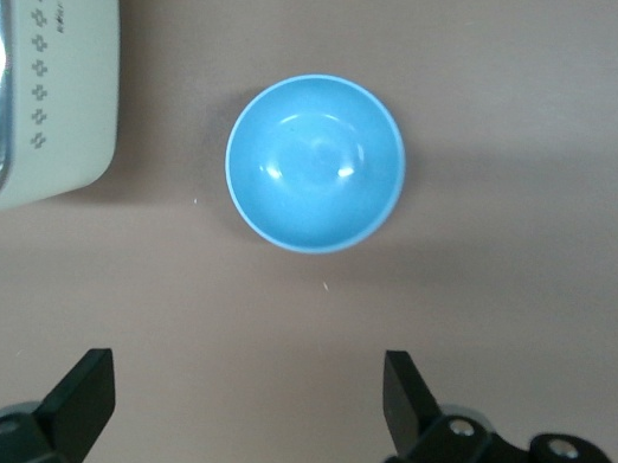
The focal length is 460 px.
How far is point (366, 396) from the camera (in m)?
0.437
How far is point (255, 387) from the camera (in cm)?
43.7
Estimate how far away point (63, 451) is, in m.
0.118
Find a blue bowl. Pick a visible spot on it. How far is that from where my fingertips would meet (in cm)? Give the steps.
Where the fingertips would meet: at (248, 377), depth ≈ 16.4 cm
Blue bowl: at (314, 150), depth ≈ 38.7 cm
Forward = object depth - fingertip depth = 38.7 - 16.4 = 22.3 cm
Right of the fingertips ≈ 4.2 cm
Down from the fingertips ≈ -10.7 cm
Distance = sqrt(forward^2 + right^2 + down^2) = sqrt(22.3^2 + 4.2^2 + (-10.7)^2) = 25.1 cm
